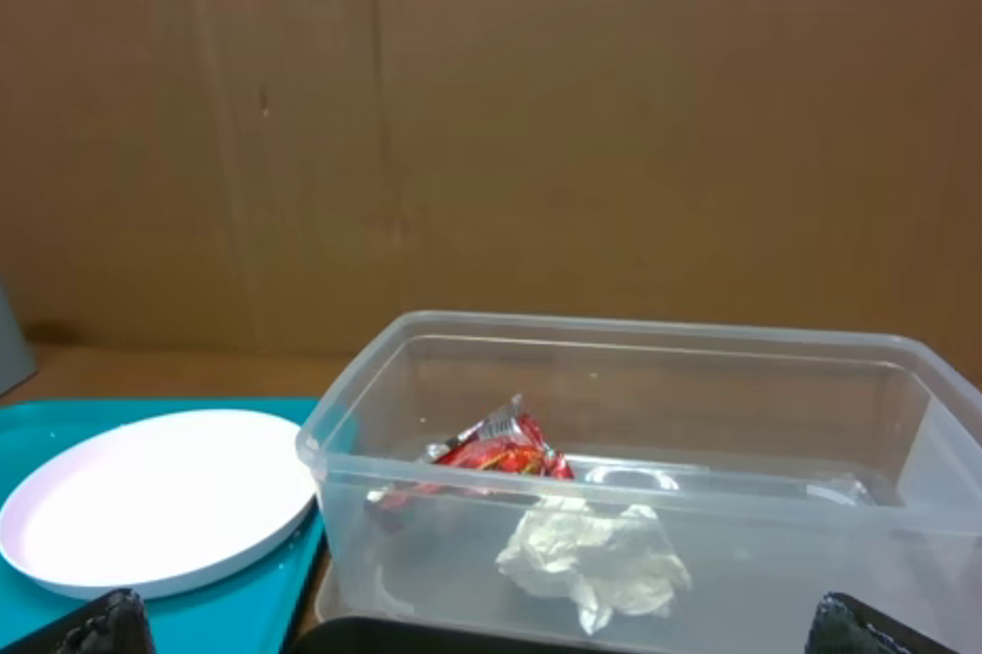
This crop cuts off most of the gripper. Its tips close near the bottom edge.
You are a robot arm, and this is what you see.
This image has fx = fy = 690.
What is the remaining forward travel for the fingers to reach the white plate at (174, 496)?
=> roughly 28.9 centimetres
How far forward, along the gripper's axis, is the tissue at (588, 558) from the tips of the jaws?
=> roughly 16.6 centimetres
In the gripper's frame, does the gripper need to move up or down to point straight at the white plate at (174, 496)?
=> down
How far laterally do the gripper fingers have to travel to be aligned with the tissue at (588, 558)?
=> right by 4.8 centimetres
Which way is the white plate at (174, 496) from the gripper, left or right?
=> left
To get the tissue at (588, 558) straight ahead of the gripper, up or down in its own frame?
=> down
